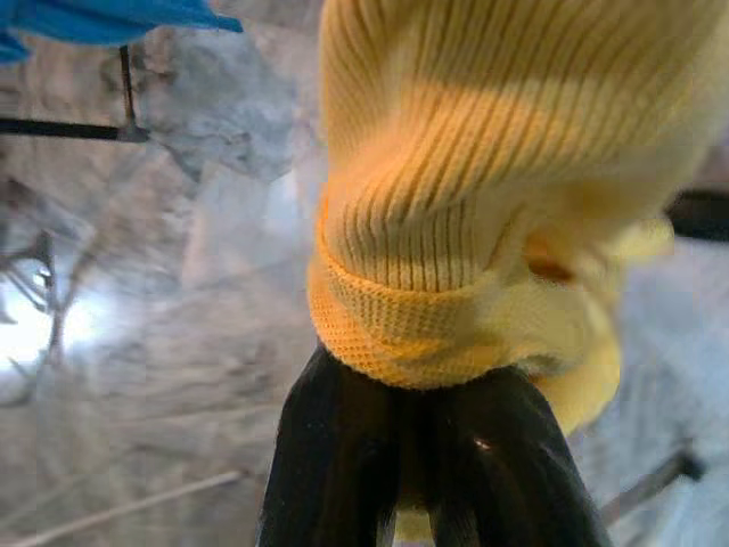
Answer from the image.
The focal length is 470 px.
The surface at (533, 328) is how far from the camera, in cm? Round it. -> 7
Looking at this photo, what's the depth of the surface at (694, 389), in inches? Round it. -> 26
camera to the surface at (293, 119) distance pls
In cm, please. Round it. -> 91
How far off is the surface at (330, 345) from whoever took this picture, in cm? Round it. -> 6
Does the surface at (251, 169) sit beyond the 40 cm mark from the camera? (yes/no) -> yes
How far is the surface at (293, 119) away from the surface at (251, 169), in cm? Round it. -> 14
